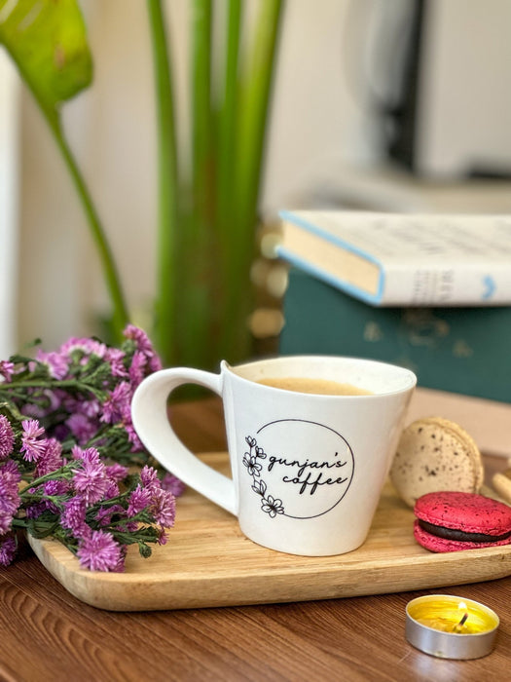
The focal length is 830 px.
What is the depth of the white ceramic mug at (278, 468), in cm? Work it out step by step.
Endpoints: (131, 413), (407, 413)
Physical size: about 16.3 cm
Apparent size = 407 - 131 = 276 px
Depth = focal length * physical size / apparent size = 830 * 16.3 / 276 = 49.0 cm
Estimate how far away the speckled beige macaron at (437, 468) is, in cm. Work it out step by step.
Endpoints: (390, 472), (484, 472)
Physical size: about 6.4 cm
Apparent size = 484 - 390 = 94 px
Depth = focal length * physical size / apparent size = 830 * 6.4 / 94 = 56.5 cm
